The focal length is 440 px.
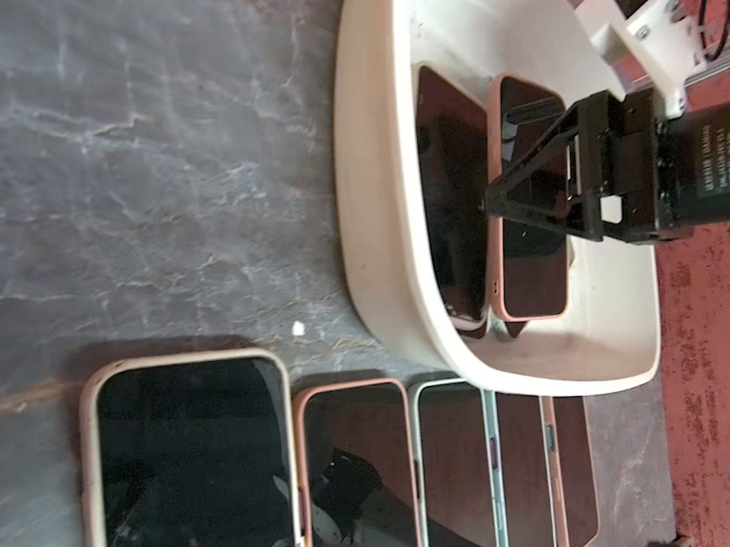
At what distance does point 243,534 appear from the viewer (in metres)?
0.185

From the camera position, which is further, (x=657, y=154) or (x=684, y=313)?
(x=684, y=313)

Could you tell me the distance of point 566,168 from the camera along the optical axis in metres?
0.269

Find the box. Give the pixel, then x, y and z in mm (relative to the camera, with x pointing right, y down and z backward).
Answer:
(353, 166), at (-4, -49, -231)

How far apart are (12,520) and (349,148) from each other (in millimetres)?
187

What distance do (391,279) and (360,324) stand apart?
0.216 feet

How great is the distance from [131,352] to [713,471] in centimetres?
78.1

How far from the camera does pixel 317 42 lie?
277 millimetres

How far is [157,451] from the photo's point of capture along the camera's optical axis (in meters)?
0.172

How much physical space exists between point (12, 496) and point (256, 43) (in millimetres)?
207

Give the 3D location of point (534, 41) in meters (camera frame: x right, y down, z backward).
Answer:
(0.145, -0.182, -0.374)

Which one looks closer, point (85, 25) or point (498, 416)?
point (85, 25)

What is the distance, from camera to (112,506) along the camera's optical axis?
0.159m

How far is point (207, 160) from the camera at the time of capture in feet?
0.720

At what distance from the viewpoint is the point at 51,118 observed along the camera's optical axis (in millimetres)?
185

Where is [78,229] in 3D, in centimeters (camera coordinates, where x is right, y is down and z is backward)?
(-10.2, -1.3, -18.2)

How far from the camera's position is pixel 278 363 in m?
0.209

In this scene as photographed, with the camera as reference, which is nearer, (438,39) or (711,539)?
(438,39)
